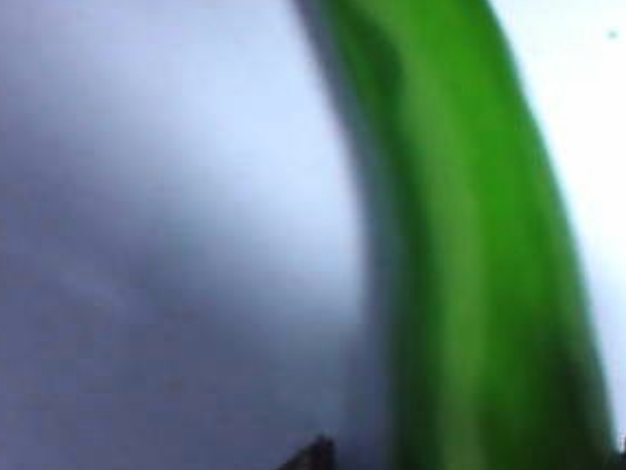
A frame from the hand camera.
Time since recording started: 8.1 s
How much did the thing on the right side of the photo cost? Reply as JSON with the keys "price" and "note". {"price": null, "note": "The photo can't show what it cost."}
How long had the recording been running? It had been running for 8.1 s.
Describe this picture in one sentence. A blurry close-up shows a curved, shiny green object against a pale grey and white background, with a small dark shape at the bottom edge.
Compare the point at 449,433 with the point at 511,57: which one is closer to the camera? Of the point at 449,433 and the point at 511,57, the shallower in depth is the point at 449,433.
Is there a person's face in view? No, there is no face in view.
The point at 22,379 is it farther from camera than the point at 460,313? Yep.
Is it the point at 309,73 or the point near 473,294 that's closer to the camera? Of the point at 309,73 and the point near 473,294, nearest the camera position is the point near 473,294.
camera to the point at 589,92 distance pls
Give it in m. The point at 589,92 has a depth from the camera of 0.188 metres.
